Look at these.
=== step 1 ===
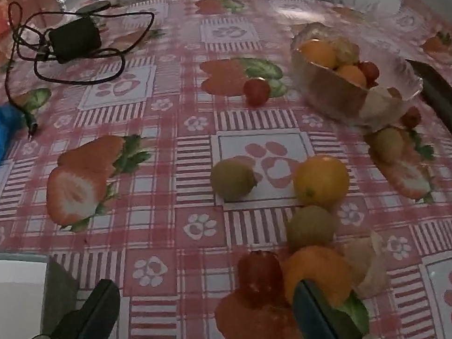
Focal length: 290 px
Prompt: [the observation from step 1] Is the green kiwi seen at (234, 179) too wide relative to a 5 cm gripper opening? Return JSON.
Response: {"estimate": false}

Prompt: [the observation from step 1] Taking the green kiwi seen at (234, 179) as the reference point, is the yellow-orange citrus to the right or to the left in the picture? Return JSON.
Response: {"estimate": "right"}

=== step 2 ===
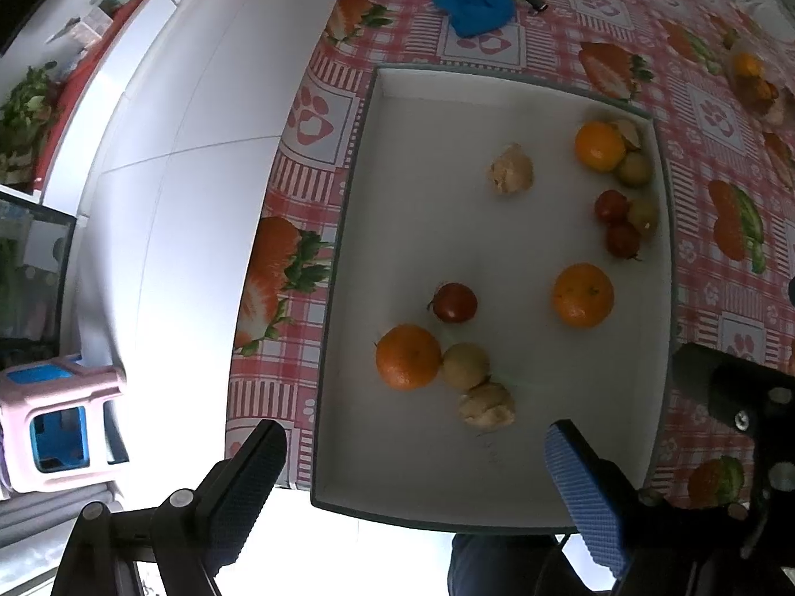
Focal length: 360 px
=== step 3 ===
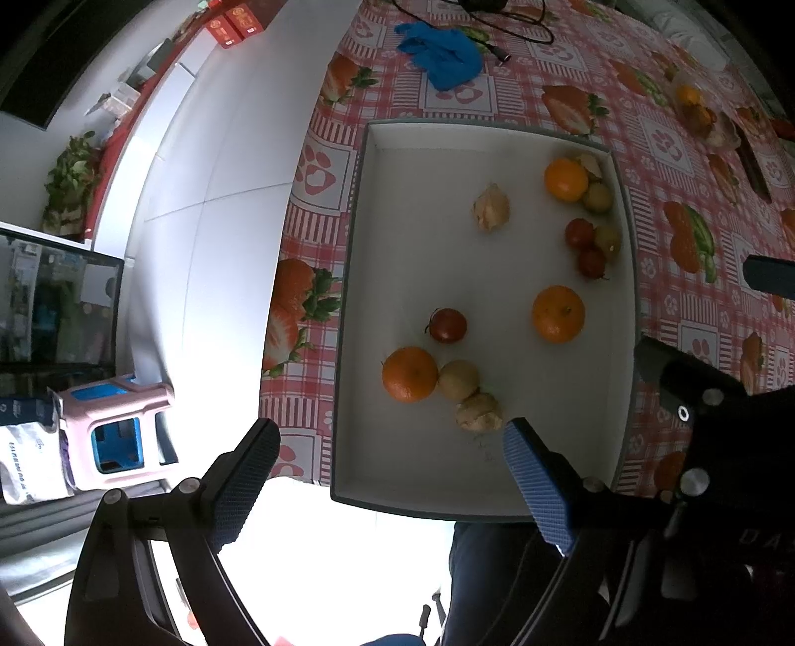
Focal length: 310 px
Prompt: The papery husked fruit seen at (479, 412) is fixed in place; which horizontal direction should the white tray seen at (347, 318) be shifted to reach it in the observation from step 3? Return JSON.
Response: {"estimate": "right"}

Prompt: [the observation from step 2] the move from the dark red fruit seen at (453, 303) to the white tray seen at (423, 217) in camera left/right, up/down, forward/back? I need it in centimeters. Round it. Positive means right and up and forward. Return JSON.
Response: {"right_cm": -2, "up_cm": 6, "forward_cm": 2}

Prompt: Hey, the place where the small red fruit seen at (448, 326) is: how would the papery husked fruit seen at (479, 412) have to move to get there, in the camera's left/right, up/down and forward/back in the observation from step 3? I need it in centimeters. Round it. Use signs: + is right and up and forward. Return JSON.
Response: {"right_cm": -2, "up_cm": 5, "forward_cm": 1}

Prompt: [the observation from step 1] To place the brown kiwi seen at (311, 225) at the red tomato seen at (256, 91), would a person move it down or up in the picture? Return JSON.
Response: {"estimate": "up"}

